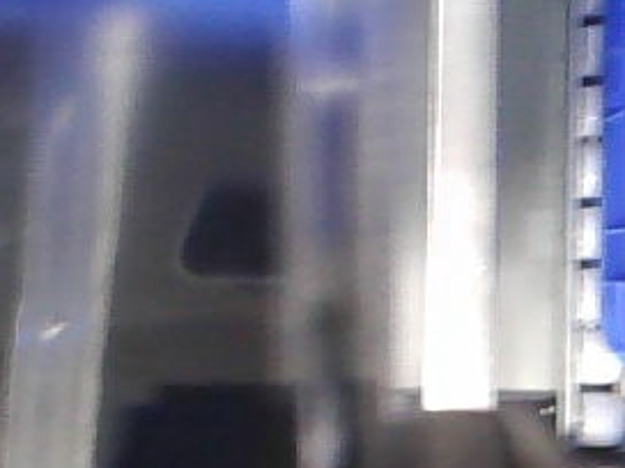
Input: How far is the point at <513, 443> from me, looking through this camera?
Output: Somewhere near 108 millimeters.
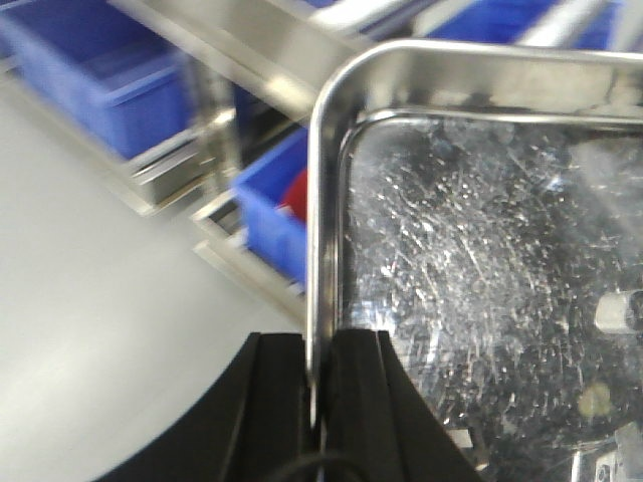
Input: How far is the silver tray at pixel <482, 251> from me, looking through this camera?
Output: Somewhere near 157 millimeters.
